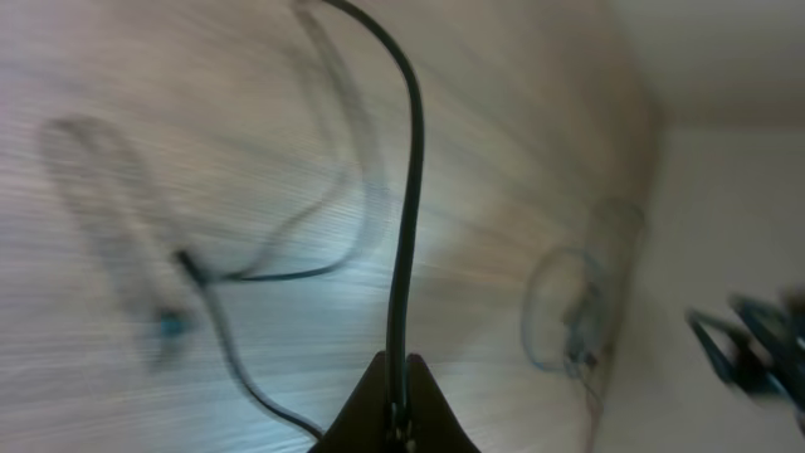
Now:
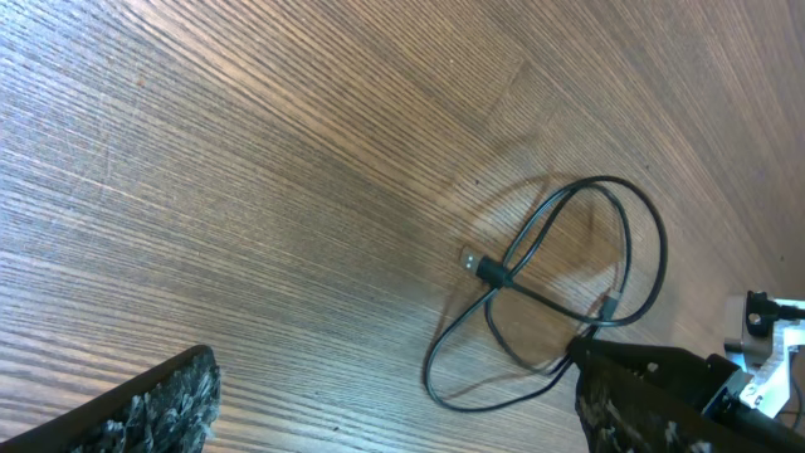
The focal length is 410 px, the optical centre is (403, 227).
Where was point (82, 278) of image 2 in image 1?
out of view
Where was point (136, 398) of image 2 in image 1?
on the gripper
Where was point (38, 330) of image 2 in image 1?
out of view
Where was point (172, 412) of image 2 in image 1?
on the gripper
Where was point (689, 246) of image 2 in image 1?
[462, 167]
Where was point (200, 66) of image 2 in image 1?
out of view
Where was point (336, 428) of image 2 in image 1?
out of view
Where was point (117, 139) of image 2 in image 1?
out of view
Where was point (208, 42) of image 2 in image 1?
out of view
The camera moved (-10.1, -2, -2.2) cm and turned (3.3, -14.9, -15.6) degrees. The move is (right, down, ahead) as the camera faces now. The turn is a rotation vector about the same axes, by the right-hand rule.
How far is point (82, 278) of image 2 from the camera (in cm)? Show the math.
In image 1: out of view, so can't triangulate
Estimated depth ≈ 16.0 cm
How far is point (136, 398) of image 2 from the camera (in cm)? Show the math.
In image 1: it moves with the camera, so can't triangulate
Estimated depth ≈ 6.7 cm
